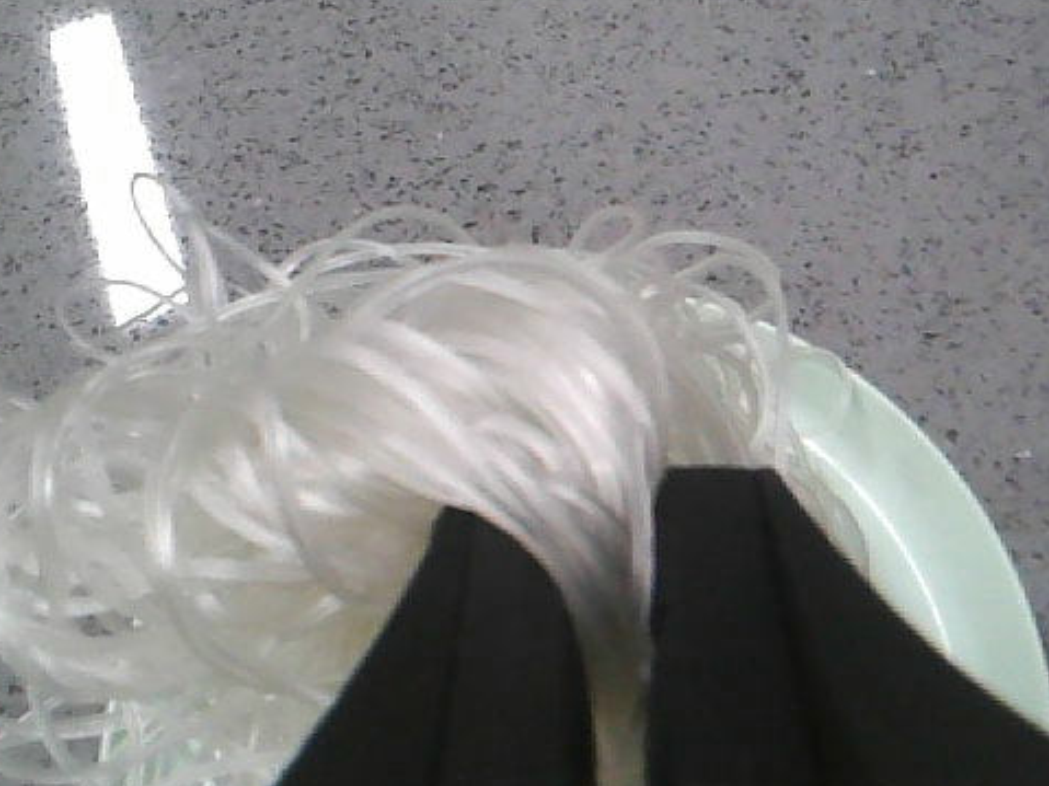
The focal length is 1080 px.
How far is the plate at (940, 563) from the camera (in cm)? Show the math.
Physical span: about 2.8 cm
Edge pixels: (869, 562), (981, 506)
Span in pixels = sqrt((981 - 869)^2 + (562 - 506)^2) = 125 px
Depth = focal length * physical span / span in pixels = 1080 * 2.8 / 125 = 24.2 cm
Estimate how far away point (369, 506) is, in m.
0.117
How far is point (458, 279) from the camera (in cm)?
13.0
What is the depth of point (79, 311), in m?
0.299
